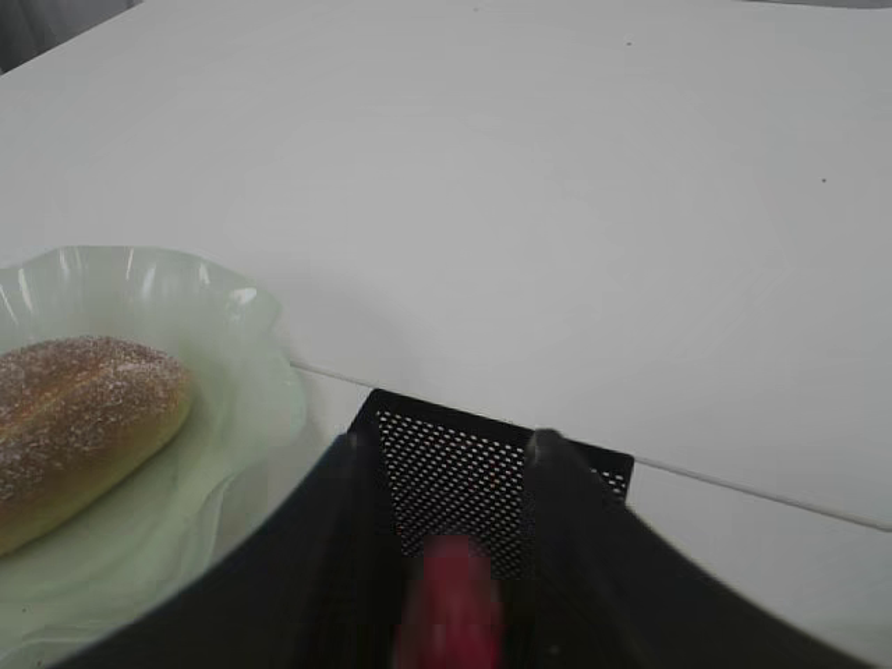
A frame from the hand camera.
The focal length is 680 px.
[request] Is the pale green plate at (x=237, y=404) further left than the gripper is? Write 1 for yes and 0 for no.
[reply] 1
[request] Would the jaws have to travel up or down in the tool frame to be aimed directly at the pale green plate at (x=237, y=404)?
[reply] Down
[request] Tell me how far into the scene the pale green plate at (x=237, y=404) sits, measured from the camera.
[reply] 31.3 centimeters
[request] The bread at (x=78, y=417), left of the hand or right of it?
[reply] Left
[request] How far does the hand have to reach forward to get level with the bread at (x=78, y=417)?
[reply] 12.8 centimeters
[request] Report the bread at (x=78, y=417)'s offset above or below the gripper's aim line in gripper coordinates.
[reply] Down: 7.5 centimeters
